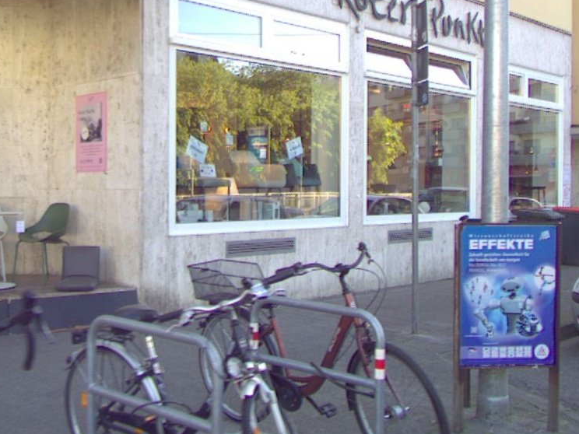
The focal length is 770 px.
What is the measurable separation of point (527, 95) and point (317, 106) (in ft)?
17.6

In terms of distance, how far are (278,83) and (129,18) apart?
1292 cm

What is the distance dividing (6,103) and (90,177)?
57.6 inches

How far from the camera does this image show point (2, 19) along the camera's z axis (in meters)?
8.55

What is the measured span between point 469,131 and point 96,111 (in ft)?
23.8

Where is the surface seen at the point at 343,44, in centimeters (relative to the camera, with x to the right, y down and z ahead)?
(67, -219, 1041)

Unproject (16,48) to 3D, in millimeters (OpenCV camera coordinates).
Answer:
(-3194, -1912, 8633)

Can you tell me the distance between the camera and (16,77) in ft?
28.3

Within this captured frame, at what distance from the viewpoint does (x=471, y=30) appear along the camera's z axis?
1310 cm

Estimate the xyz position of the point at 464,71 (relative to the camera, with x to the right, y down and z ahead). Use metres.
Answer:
(2.79, -2.32, 13.40)

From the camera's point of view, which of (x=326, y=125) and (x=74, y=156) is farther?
(x=326, y=125)

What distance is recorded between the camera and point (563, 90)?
16039mm

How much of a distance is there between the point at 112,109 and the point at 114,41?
686 mm

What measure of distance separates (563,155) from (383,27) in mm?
6463

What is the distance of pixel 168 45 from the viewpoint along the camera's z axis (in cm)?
793

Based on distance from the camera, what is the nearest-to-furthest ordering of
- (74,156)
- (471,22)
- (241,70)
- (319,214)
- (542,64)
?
(74,156)
(319,214)
(471,22)
(542,64)
(241,70)

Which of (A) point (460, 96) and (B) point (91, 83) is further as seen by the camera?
(A) point (460, 96)

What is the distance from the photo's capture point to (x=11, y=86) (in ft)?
28.4

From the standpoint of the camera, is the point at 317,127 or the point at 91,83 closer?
the point at 91,83

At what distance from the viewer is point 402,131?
60.5ft

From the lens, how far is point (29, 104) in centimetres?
872

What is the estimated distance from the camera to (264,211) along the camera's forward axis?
9.44 m

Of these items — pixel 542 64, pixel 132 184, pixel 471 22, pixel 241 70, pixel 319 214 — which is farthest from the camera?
pixel 241 70
